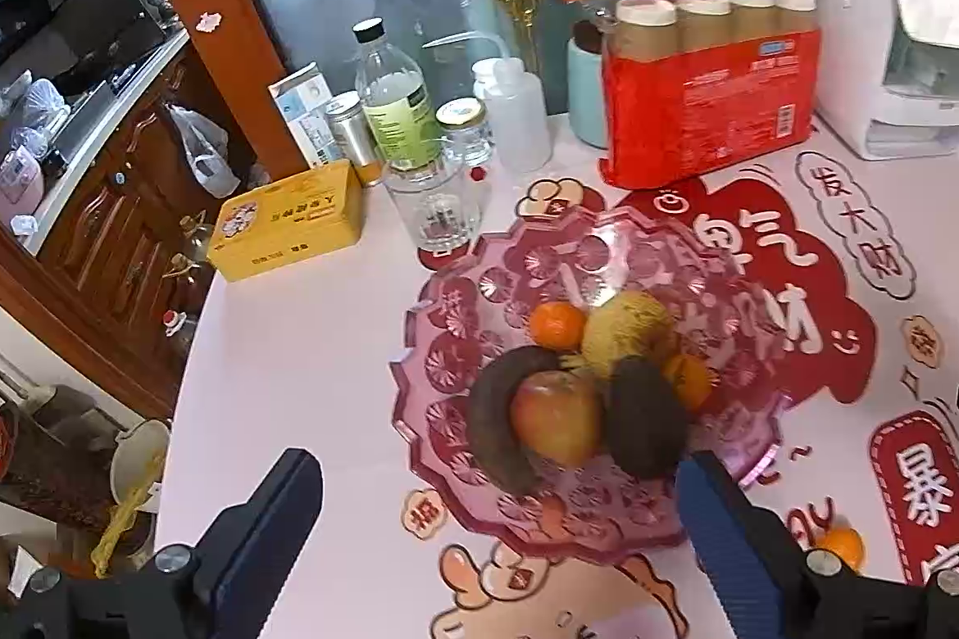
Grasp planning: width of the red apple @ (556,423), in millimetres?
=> 58 millimetres
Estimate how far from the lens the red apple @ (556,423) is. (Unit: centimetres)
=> 31.5 centimetres
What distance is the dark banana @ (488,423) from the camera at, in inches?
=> 13.1 inches
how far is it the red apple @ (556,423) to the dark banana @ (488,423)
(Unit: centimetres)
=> 4.6 centimetres
